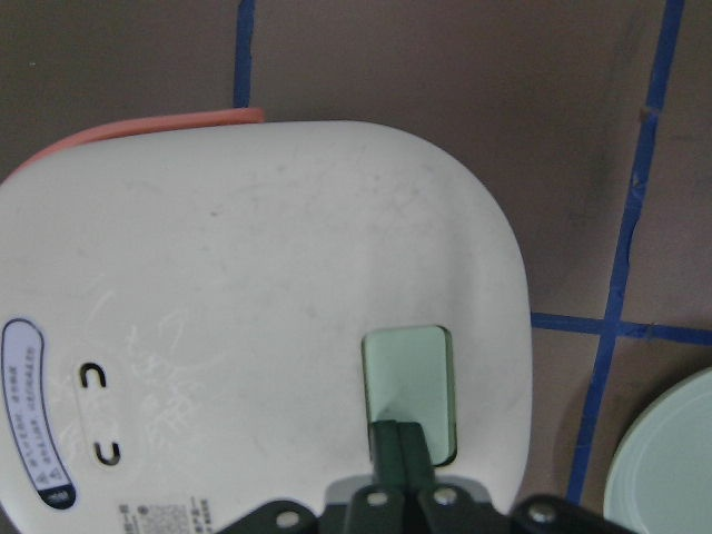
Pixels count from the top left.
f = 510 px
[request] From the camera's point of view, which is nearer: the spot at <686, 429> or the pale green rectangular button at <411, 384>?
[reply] the pale green rectangular button at <411, 384>
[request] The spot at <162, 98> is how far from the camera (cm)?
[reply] ~31.9 centimetres
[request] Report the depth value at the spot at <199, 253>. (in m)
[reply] ~0.145 metres
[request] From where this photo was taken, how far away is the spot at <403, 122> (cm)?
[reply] ~31.2 centimetres
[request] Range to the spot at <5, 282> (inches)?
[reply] ~5.9 inches
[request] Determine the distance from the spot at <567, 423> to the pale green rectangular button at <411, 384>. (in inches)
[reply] ~9.5 inches
